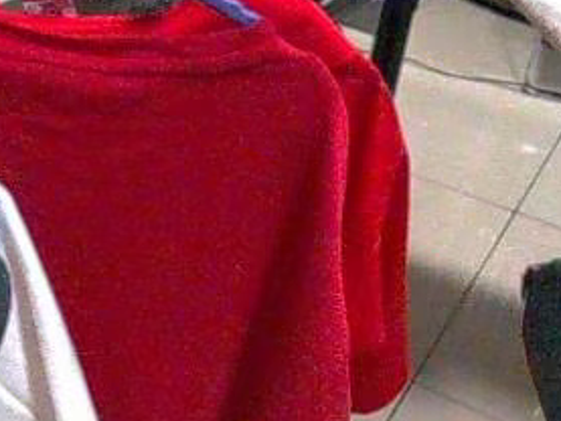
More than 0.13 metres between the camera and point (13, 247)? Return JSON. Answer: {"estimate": true}
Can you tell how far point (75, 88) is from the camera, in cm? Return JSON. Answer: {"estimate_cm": 31.6}
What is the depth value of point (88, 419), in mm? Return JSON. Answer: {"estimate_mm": 302}
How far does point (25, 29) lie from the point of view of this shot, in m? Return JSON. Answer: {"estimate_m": 0.306}
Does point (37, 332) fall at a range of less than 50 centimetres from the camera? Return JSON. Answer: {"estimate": true}
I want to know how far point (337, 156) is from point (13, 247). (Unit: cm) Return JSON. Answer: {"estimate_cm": 14.1}
